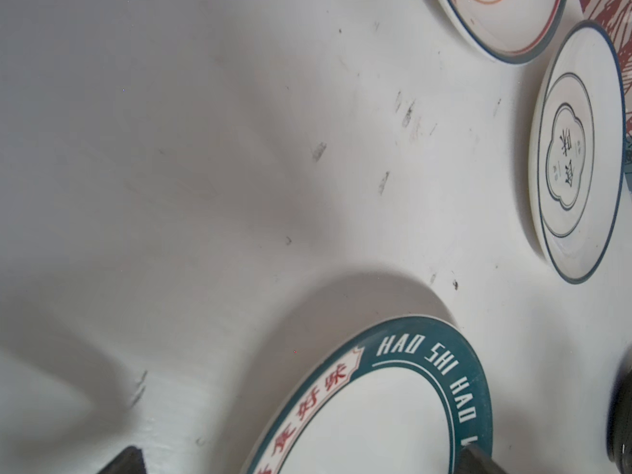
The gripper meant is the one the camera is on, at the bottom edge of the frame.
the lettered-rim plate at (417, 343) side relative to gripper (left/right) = right
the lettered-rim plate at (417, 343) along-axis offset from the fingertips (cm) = 7
